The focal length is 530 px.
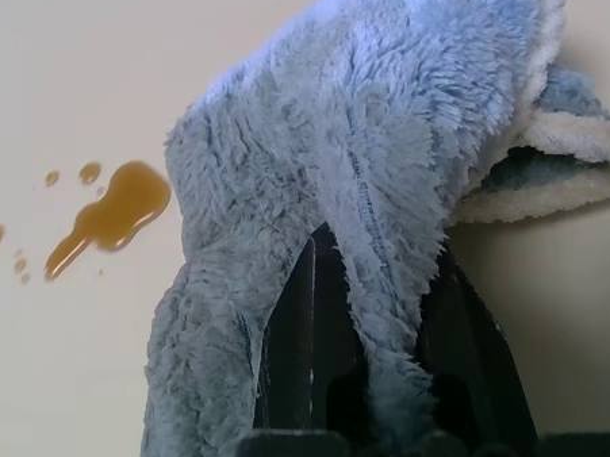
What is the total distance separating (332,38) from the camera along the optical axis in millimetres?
121

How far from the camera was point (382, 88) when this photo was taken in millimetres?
109

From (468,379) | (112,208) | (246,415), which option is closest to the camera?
(468,379)

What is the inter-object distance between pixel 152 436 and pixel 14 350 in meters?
0.084

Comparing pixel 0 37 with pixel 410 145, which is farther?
pixel 0 37

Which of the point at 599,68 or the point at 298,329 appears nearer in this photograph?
the point at 298,329

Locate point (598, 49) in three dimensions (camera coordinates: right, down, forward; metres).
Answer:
(0.090, -0.055, 0.156)

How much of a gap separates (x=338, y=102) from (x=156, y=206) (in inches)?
3.78

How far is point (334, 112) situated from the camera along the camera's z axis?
0.111 meters

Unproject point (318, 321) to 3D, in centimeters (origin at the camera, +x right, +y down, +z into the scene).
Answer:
(0.2, 1.5, 8.9)

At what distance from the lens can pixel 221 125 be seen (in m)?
0.135

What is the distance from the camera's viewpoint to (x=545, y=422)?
125 millimetres

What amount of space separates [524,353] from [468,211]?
0.038 metres

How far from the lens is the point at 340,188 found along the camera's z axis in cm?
10.5

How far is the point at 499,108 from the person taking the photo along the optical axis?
0.106 meters

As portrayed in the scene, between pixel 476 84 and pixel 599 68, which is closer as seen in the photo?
pixel 476 84

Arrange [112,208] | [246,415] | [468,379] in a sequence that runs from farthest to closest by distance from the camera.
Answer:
[112,208] → [246,415] → [468,379]

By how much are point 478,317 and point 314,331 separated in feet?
0.092

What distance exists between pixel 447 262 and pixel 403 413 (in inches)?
1.21

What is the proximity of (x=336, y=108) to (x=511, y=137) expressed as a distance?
0.039 m

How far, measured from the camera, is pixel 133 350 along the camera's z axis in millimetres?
163

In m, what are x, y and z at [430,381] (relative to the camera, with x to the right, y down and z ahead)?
(0.019, 0.023, 0.082)

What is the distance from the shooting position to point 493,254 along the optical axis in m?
0.145
